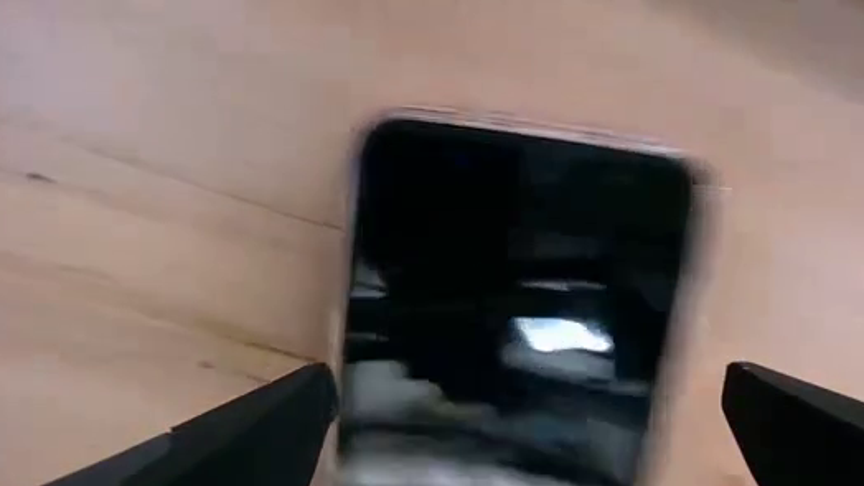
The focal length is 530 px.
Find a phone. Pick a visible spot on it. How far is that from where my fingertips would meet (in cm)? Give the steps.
Where the fingertips would meet: pixel (534, 389), depth ≈ 10.9 cm
Phone: pixel (507, 345), depth ≈ 12.3 cm
Ahead = object depth − fingertip depth = 12.3 − 10.9 = 1.4 cm
Right of the fingertips ≈ -0.5 cm
Down from the fingertips ≈ -0.8 cm
Distance = √(ahead² + right² + down²) = √(1.4² + (-0.5)² + (-0.8)²) = 1.7 cm
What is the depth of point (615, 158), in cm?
11.4
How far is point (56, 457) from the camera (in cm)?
13.1
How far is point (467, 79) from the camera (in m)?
0.112
